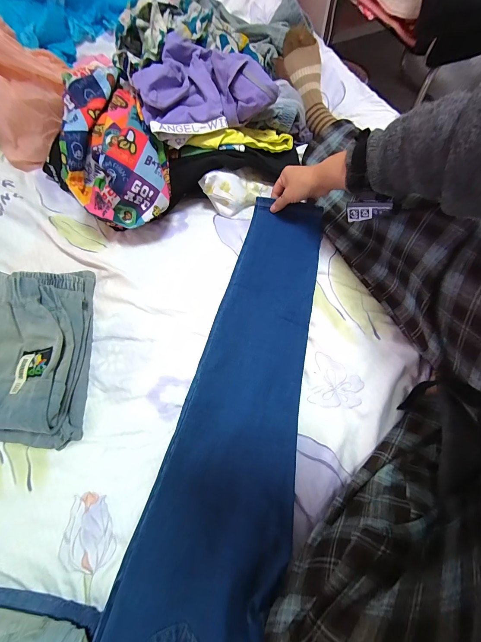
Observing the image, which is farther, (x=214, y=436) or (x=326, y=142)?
(x=326, y=142)

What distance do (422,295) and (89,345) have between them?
544 millimetres

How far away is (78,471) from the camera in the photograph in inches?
15.81

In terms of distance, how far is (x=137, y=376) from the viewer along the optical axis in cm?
44.1

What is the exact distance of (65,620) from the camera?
0.319 metres

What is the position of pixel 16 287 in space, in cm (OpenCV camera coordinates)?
(-34.6, -5.2, 40.8)

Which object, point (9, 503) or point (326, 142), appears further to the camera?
point (326, 142)

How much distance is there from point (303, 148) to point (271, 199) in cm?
19.1

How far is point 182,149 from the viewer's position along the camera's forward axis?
0.482m

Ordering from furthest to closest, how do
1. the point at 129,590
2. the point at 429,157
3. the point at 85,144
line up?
the point at 85,144 > the point at 129,590 > the point at 429,157

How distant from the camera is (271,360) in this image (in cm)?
44.1

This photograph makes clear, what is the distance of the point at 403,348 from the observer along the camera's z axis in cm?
43.3

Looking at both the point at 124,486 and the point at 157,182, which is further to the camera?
the point at 157,182

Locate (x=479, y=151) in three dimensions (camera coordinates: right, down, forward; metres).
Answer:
(0.222, -0.157, 0.245)

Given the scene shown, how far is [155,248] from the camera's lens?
0.524 metres

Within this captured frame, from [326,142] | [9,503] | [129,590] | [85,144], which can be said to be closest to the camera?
[129,590]

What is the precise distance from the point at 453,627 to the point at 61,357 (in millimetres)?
541

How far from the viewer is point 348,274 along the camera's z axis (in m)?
0.488

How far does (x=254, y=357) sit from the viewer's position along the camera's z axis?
1.451 feet

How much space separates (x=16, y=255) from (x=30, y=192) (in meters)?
0.148

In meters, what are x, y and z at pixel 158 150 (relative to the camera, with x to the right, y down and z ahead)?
(-0.144, -0.300, 0.465)

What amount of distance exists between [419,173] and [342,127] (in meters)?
0.324

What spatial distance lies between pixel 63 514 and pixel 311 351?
44.6cm
